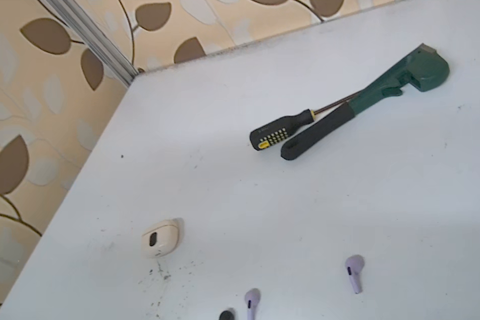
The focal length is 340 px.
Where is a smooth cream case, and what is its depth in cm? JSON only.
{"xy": [162, 237], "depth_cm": 45.0}
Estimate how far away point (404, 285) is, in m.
0.310
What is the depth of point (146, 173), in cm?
58.6
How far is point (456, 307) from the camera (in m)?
0.283
